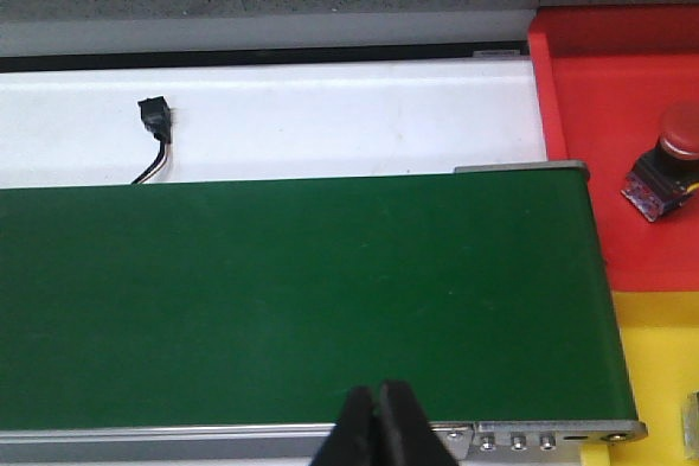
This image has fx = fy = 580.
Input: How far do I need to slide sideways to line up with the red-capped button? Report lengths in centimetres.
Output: Around 18.1 cm to the right.
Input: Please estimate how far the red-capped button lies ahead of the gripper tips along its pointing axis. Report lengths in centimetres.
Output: That'd be 25.5 cm.
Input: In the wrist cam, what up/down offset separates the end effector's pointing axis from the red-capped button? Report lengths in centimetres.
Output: I'd say 2.7 cm up.
